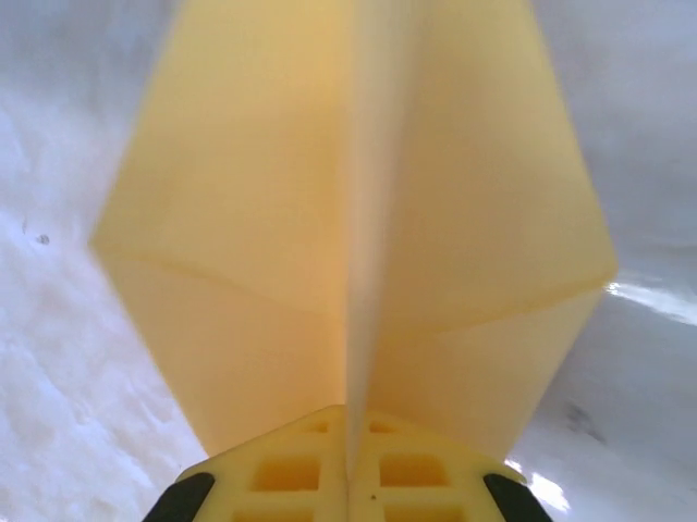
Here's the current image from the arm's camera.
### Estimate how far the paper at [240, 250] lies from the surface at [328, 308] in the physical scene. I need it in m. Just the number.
0.031

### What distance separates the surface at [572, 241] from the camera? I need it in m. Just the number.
0.097

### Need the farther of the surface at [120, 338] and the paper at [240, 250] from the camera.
surface at [120, 338]

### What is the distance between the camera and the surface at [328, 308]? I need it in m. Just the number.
0.118

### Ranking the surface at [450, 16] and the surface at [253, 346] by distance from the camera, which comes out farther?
surface at [253, 346]

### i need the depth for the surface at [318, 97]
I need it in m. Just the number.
0.111

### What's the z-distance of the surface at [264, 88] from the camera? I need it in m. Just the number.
0.115

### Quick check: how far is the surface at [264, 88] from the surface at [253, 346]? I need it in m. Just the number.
0.072

